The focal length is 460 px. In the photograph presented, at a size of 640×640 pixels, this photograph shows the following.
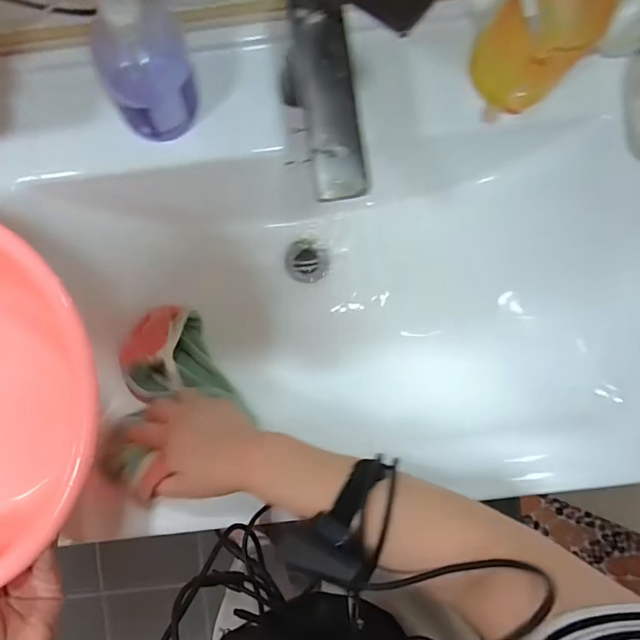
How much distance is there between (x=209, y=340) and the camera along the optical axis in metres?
0.589

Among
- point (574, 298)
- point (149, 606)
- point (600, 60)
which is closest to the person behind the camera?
point (600, 60)

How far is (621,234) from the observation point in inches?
22.42

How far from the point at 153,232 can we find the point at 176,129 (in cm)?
11.6

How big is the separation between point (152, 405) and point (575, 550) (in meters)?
1.457

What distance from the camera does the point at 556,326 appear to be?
0.611 meters

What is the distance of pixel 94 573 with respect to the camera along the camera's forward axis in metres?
1.188

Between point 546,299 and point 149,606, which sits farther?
point 149,606

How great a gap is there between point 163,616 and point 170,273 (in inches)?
49.04

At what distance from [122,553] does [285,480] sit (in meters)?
1.118

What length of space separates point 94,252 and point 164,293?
0.091m

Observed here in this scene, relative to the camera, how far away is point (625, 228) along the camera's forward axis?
0.567 m

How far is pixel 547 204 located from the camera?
60.5 cm

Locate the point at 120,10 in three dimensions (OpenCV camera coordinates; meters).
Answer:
(-0.154, -0.229, 0.367)

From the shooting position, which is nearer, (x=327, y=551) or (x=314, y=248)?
(x=327, y=551)

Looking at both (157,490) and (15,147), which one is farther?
(15,147)

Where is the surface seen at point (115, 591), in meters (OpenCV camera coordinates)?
(-0.625, 0.824, 1.211)

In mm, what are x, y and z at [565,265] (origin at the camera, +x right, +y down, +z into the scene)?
(290, -58, 605)

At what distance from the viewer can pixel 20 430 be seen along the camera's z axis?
414mm

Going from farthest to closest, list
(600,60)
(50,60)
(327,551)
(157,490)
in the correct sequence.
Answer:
(600,60) > (50,60) > (157,490) > (327,551)

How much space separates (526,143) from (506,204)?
0.218 feet

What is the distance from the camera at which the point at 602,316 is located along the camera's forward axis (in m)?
0.583

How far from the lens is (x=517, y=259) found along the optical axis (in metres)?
0.629
